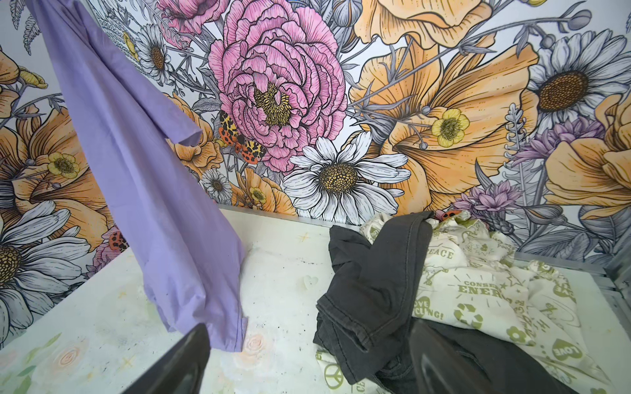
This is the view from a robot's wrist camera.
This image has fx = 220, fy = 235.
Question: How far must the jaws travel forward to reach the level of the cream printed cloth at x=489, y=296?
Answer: Roughly 14.9 cm

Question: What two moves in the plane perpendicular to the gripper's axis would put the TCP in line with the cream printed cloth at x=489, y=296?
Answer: Right by 24.3 cm, then down by 14.2 cm

